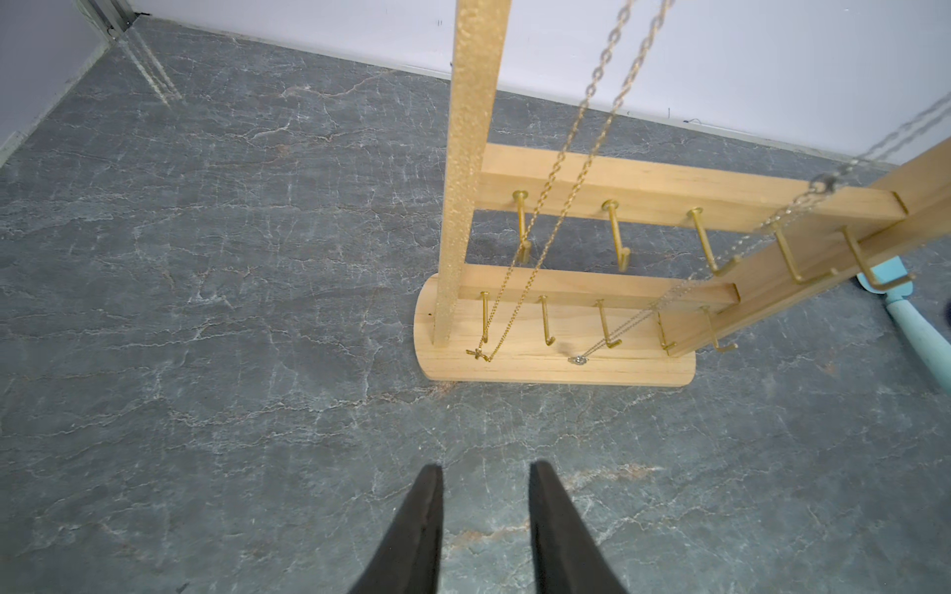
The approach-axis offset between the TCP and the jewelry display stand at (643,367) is seventeen centimetres.
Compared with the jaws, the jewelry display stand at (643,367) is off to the right.
